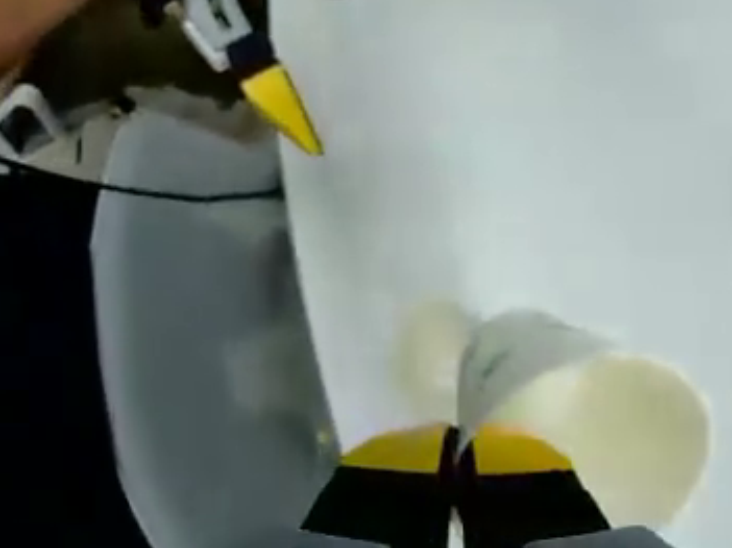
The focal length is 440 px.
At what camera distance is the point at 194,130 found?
13.90 inches

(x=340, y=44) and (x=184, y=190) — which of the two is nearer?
(x=184, y=190)

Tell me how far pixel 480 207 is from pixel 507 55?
0.565 ft

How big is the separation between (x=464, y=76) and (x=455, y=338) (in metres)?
0.258

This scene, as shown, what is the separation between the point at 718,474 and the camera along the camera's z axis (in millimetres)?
287

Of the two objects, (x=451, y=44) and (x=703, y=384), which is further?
(x=451, y=44)

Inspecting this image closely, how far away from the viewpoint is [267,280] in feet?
1.345

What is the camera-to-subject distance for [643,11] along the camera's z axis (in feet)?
1.223

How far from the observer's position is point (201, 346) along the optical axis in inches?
13.46

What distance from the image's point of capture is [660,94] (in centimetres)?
35.6

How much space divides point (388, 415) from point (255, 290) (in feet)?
0.529

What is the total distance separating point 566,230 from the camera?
0.358 m

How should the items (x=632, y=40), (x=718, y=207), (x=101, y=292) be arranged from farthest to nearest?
(x=632, y=40)
(x=718, y=207)
(x=101, y=292)

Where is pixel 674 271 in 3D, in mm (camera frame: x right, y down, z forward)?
(275, 4, 329)

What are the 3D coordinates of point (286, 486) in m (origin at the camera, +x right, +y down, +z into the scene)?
(-0.081, 0.199, 0.378)

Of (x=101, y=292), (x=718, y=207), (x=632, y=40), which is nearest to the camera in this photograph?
(x=101, y=292)

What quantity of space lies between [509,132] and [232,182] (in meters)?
0.263

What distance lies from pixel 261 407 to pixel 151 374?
0.366ft

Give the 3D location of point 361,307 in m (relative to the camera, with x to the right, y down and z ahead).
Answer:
(-0.004, 0.029, 0.388)

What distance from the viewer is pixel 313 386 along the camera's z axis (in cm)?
42.4

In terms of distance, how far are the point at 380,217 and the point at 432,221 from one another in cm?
4.7

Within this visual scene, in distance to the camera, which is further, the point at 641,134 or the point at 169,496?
the point at 641,134

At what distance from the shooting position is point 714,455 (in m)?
0.292
